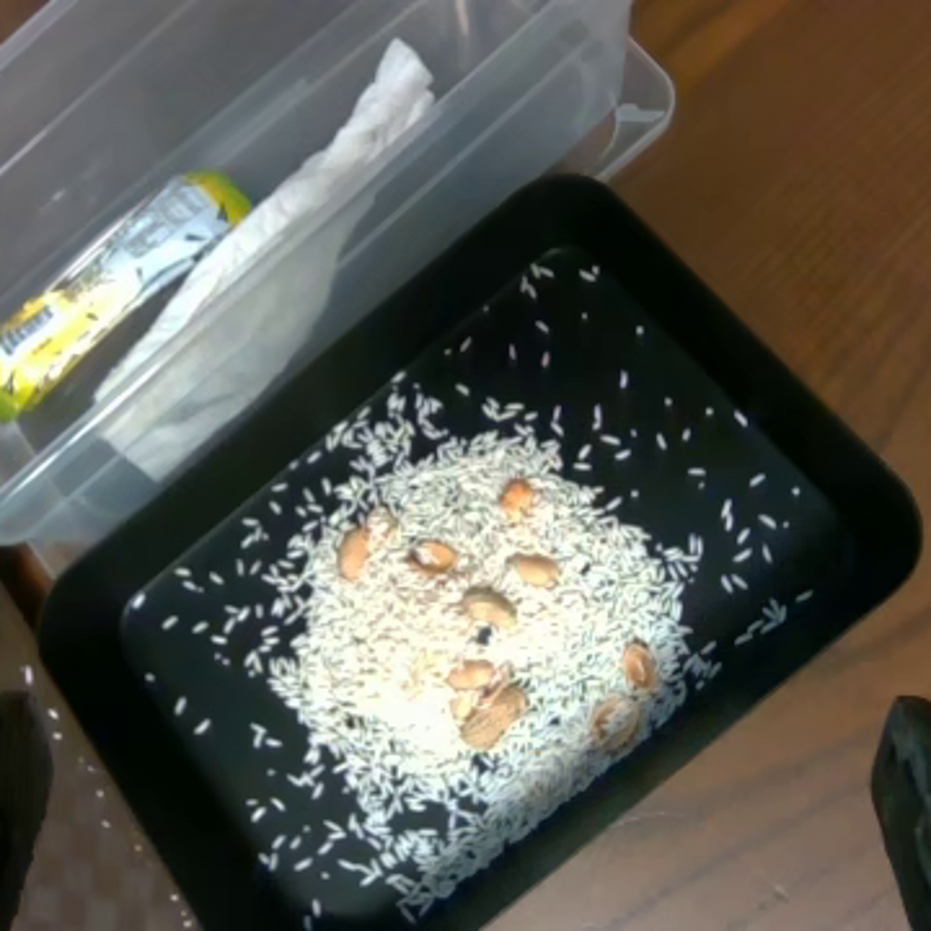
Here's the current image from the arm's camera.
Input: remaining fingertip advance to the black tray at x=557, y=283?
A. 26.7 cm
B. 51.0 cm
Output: A
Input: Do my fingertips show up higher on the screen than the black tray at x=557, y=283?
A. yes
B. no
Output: B
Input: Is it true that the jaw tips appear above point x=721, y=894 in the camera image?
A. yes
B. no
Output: A
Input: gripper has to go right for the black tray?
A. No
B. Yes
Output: B
